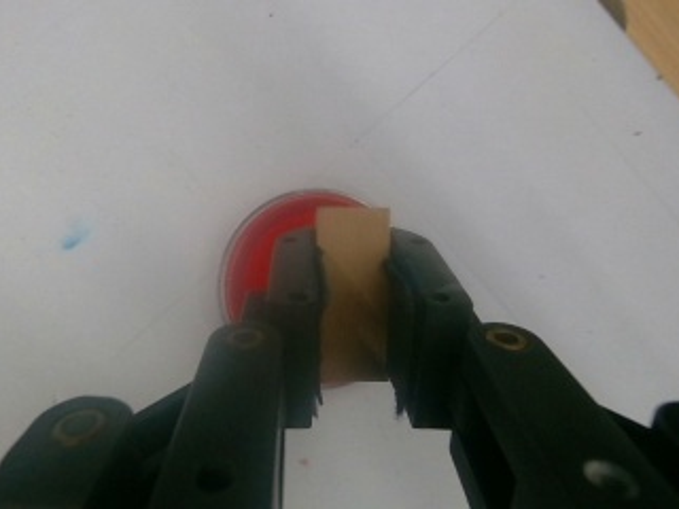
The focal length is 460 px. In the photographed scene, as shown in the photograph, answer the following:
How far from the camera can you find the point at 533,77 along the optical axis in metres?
0.24

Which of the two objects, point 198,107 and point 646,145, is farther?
point 646,145

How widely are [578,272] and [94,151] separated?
22.8cm

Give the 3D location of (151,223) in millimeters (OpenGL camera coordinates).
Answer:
(-78, 13, -186)

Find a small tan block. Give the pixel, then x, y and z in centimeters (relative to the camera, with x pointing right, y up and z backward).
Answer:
[353,287], at (0.3, -0.7, -9.5)

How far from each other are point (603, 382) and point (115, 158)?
0.25m

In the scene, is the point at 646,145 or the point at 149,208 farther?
the point at 646,145

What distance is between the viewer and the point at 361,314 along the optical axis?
0.312 feet

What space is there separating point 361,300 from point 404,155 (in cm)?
13.4

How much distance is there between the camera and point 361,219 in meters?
0.10

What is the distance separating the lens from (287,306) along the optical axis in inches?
3.00

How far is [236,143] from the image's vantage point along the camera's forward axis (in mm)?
197

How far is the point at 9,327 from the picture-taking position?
0.17m

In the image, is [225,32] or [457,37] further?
[457,37]

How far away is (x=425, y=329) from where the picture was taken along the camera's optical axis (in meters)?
0.08

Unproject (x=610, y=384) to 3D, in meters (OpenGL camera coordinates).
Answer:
(0.130, -0.063, -0.230)

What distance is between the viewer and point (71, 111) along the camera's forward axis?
0.597ft
